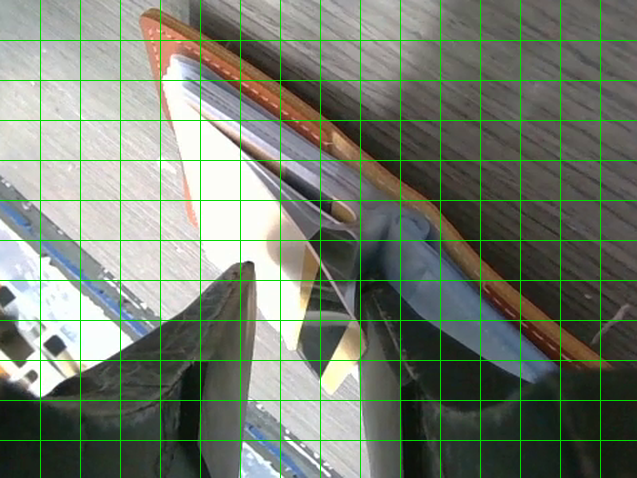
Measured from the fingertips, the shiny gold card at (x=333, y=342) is 0.018 m away.
